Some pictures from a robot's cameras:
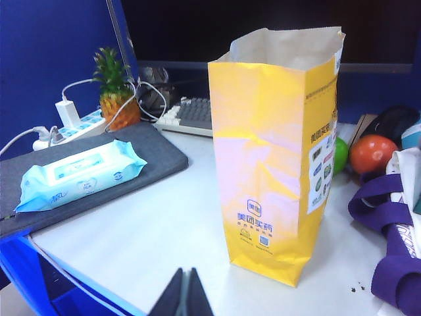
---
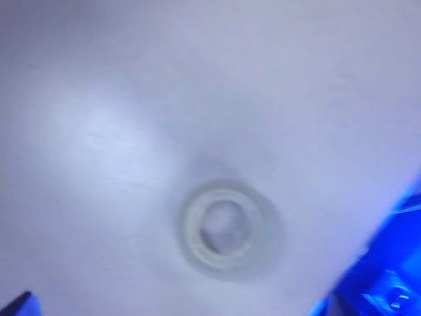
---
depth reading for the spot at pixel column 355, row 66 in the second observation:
0.205 metres
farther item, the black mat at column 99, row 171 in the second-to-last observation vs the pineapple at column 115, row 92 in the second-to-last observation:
the pineapple
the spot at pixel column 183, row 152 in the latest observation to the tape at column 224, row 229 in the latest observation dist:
0.045 metres
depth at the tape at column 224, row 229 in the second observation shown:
0.196 metres
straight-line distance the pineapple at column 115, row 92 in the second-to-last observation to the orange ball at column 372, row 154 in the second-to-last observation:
0.619 metres
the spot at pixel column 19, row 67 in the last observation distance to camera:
0.208 metres
